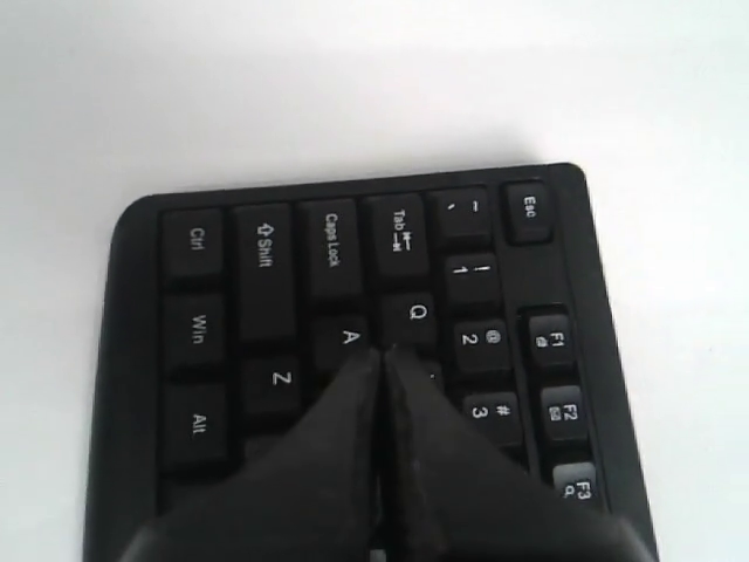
distance from camera to the key at (263, 225), in inches?
Answer:
6.3 inches
What's the range from the camera to the keyboard, in inches?
Answer:
6.1 inches
Compute the real length of the key at (263, 225). Report lengths in inches.
Answer:
1.5 inches
What would you say the width of the key at (263, 225) is, in inches?
Answer:
0.6 inches
